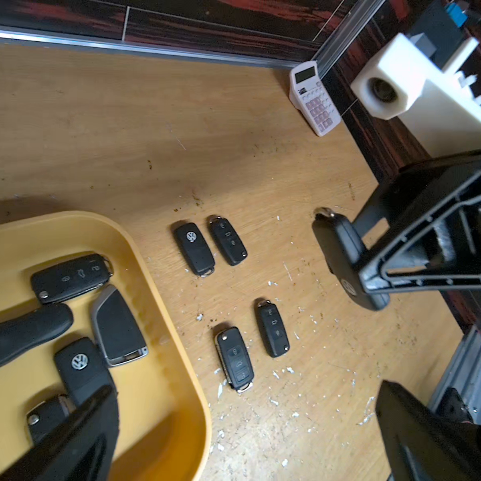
[request] Horizontal alignment with the chrome-edged black car key at (x=268, y=316) requires moving which way, left or right? Return JSON.
[reply] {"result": "right"}
[request] Ignoring left-right and up-down, how far ahead of the fingers along the gripper's axis is the chrome-edged black car key at (x=268, y=316) in m? Return JSON.
[reply] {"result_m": 0.225}
